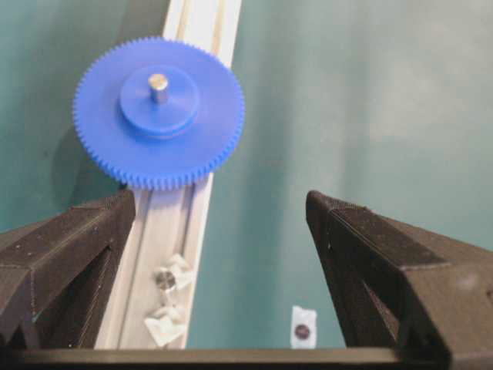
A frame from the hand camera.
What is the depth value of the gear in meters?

0.338

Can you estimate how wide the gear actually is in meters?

0.120

